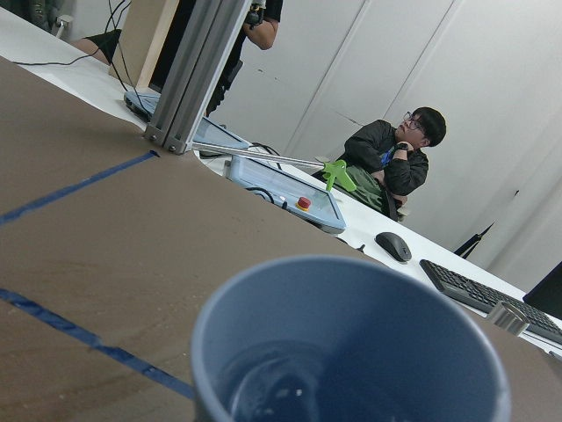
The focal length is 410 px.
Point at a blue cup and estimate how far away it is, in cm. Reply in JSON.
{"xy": [309, 338], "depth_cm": 21.0}
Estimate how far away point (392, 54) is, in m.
2.348
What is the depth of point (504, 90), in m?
2.334
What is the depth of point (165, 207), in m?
0.474
